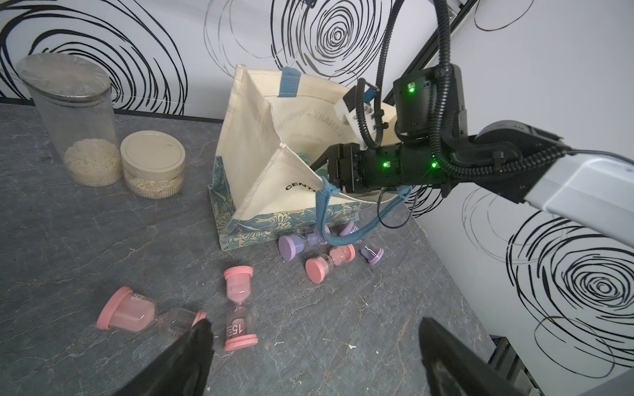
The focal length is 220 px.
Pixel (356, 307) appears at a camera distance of 43.5 cm.
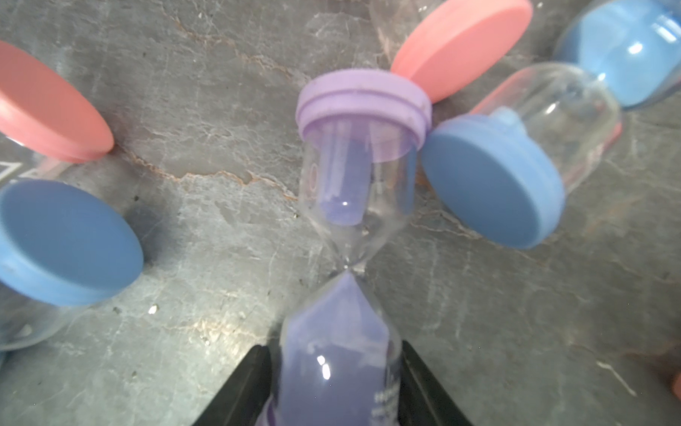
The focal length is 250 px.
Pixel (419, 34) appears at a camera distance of 7.5 cm.
